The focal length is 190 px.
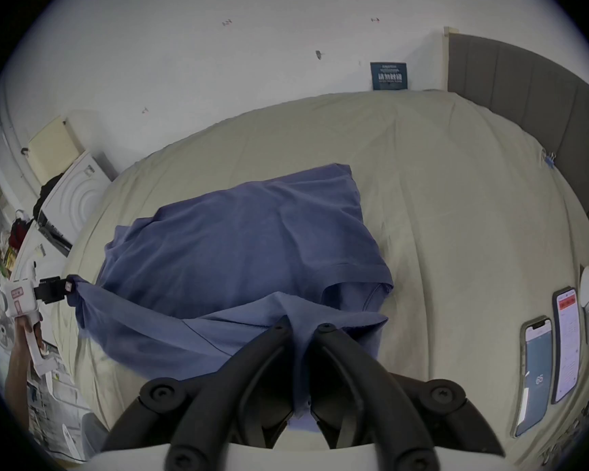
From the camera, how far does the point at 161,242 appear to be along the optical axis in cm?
29.0

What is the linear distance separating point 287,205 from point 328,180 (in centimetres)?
7.0

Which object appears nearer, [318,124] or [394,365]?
[394,365]

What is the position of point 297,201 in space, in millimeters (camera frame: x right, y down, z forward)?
(3, -43, 241)

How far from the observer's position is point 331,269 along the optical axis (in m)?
0.176

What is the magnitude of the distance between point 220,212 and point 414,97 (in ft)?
2.327

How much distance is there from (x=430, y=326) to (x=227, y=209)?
0.302m

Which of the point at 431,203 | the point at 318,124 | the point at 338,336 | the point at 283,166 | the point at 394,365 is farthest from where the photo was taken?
the point at 318,124

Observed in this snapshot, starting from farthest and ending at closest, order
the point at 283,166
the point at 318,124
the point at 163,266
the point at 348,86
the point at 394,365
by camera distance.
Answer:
the point at 348,86
the point at 318,124
the point at 283,166
the point at 163,266
the point at 394,365

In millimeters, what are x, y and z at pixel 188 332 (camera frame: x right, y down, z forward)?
(-114, 103, 170)

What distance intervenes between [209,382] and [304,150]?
1.264ft

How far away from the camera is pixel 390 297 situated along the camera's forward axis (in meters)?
0.170

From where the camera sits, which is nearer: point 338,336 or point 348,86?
point 338,336

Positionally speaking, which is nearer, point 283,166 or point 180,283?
point 180,283

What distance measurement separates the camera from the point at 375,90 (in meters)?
0.680

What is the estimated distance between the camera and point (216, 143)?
550mm

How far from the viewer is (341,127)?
395mm

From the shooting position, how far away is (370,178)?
27.1 centimetres

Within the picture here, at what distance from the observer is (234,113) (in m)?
0.813

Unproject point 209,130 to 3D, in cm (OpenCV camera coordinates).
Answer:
(-38.0, -46.0, 71.9)

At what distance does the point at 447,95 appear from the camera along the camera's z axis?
0.440 m

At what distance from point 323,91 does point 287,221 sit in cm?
82.3

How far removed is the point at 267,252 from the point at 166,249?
181 mm
